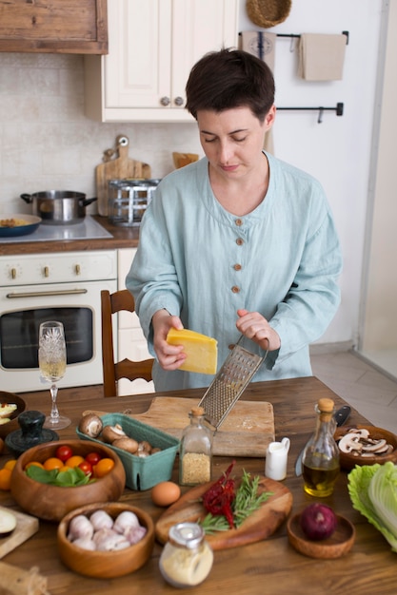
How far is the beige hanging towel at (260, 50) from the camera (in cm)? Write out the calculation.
Edges: (271, 32), (271, 72)
Physical size: about 21.9 cm
Size in pixels = 72 - 32 = 40 px
Focal length: about 750 px
Depth = focal length * physical size / size in pixels = 750 * 21.9 / 40 = 410.6 cm
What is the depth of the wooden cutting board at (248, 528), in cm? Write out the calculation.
Edges: (155, 524), (292, 508)
Physical size: about 25.5 cm
Size in pixels = sqrt((292 - 155)^2 + (524 - 508)^2) = 138 px
Depth = focal length * physical size / size in pixels = 750 * 25.5 / 138 = 138.6 cm
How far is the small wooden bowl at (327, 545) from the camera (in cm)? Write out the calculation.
Edges: (287, 535), (355, 538)
Physical size: about 12.1 cm
Size in pixels = sqrt((355 - 287)^2 + (538 - 535)^2) = 68 px
Depth = focal length * physical size / size in pixels = 750 * 12.1 / 68 = 133.5 cm
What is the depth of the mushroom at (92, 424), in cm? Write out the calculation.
Edges: (91, 413), (92, 438)
Physical size: about 5.5 cm
Size in pixels = sqrt((92 - 91)^2 + (438 - 413)^2) = 25 px
Depth = focal length * physical size / size in pixels = 750 * 5.5 / 25 = 165.0 cm
